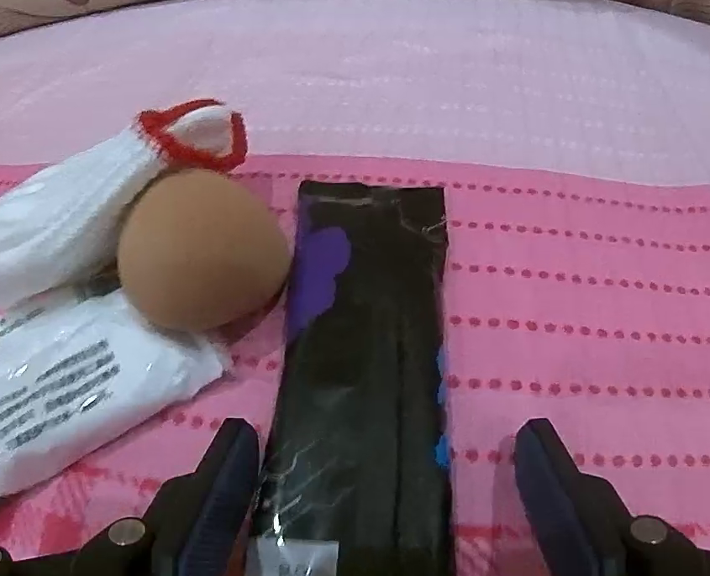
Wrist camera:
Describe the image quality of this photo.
The picture is somewhat soft and grainy, with fine print too blurry to read.
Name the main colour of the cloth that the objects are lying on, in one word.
Pink
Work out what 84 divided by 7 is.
12
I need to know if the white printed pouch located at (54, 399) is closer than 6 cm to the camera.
No
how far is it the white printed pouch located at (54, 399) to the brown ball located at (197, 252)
5.6 cm
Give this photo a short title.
Gripper Over Small Household Items
